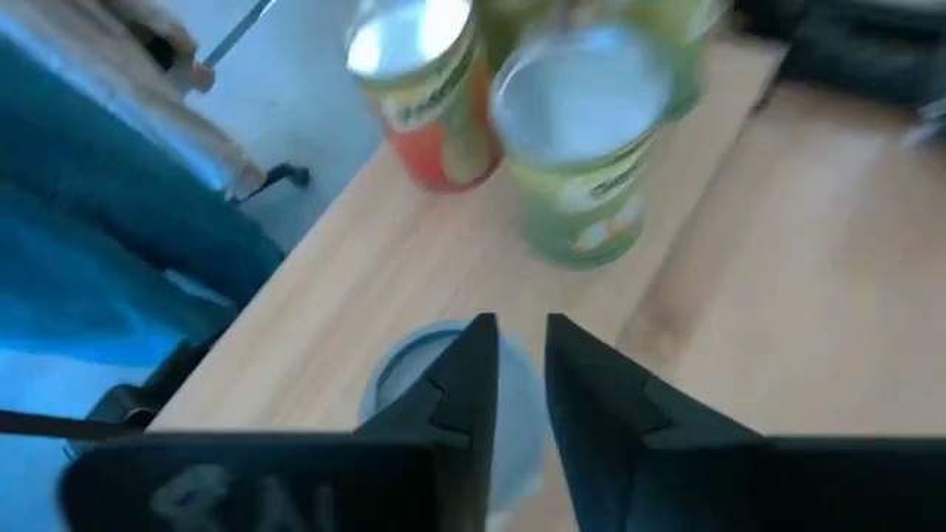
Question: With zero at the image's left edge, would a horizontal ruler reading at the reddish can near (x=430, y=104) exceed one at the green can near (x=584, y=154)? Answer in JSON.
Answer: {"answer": "no"}

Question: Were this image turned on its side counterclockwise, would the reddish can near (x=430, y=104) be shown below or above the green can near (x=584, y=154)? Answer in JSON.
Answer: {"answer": "below"}

